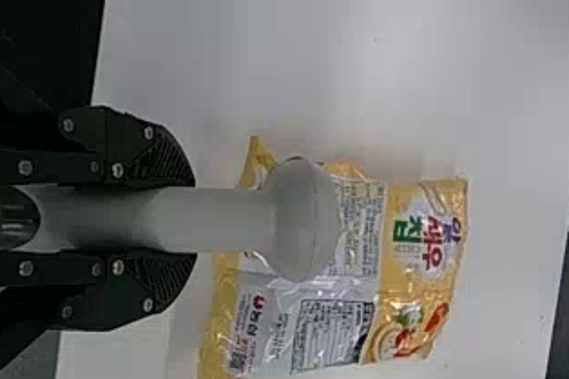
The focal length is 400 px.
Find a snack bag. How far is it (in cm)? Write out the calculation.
Location: (365, 314)
Opposite edges: (322, 366), (352, 165)
Span in the image = √((352 − 322)² + (366 − 165)²) = 203 px
Actual span ≈ 15.6 cm
Distance from the camera = focal length × actual span ÷ span in the image = 400 × 15.6 ÷ 203 = 30.7 cm
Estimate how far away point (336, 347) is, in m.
0.299
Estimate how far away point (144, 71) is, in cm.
27.1
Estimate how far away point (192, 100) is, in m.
0.290
